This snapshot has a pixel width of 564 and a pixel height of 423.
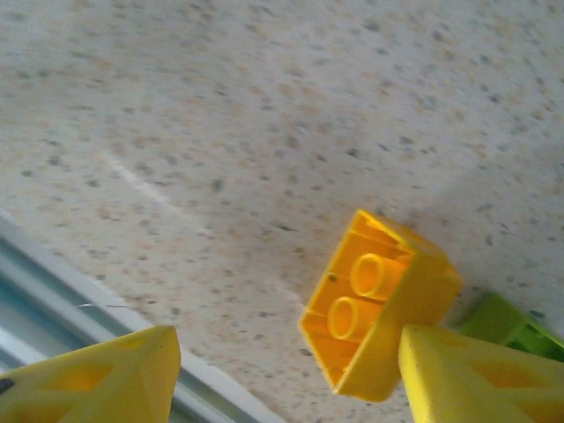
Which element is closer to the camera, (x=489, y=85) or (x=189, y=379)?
(x=489, y=85)

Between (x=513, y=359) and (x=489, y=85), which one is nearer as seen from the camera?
(x=513, y=359)

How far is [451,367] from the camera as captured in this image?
6.7 centimetres

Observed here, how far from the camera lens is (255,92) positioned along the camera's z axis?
0.116m

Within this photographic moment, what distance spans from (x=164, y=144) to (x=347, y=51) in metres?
0.070

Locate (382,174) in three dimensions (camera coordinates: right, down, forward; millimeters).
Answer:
(34, -14, 118)

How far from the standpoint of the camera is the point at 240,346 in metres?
0.138

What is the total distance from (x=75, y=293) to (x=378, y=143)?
132mm

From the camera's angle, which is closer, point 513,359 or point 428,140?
point 513,359

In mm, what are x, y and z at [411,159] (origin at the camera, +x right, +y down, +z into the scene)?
(43, -19, 116)

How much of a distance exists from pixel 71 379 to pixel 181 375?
8.0 centimetres

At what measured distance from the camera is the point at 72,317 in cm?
14.2

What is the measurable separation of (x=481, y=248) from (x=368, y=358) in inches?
2.33

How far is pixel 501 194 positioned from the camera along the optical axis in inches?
4.54

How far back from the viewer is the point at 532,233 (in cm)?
11.7

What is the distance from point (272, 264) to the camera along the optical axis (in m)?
0.129

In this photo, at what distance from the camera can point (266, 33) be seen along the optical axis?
11.2 centimetres
